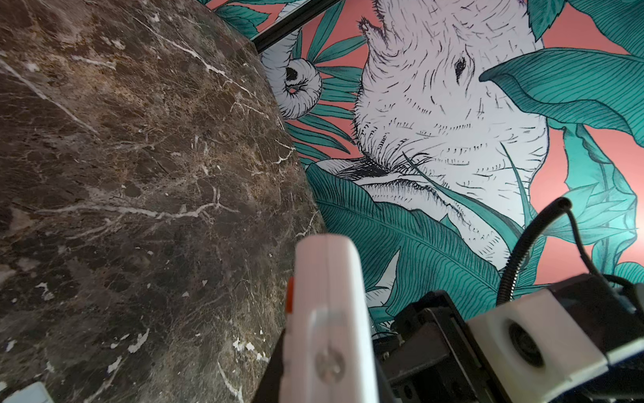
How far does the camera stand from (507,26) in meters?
0.627

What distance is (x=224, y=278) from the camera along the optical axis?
336 millimetres

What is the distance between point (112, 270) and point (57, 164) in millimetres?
90

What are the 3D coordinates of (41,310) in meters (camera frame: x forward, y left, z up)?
(0.177, 0.186, -0.068)

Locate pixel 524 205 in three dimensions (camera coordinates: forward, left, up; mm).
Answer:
(682, -520, -7)

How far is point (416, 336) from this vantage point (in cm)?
17.2

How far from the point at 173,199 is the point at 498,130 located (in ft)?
2.421

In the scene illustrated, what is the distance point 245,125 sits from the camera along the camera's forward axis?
517 millimetres

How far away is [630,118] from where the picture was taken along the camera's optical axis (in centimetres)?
59.2

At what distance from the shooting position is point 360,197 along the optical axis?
0.789 metres

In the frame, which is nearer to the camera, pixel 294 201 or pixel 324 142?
pixel 294 201

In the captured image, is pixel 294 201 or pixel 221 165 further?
pixel 294 201

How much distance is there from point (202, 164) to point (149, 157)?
7.8cm

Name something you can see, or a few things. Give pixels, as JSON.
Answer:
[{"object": "remote", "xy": [327, 330]}]

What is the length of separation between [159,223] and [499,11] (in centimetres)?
83.2

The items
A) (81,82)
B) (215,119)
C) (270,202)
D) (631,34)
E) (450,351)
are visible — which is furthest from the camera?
(631,34)

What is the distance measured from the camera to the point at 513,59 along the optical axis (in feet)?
2.082

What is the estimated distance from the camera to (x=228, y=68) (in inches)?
20.87
